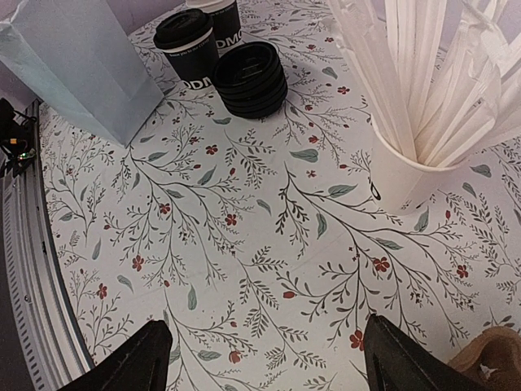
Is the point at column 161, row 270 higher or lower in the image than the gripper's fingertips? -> Higher
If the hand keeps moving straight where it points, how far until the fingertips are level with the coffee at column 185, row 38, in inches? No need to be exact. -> Approx. 12 inches
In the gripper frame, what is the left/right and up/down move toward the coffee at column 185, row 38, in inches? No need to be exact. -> Left by 4 inches / up by 5 inches
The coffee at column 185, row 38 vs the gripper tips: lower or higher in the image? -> Higher
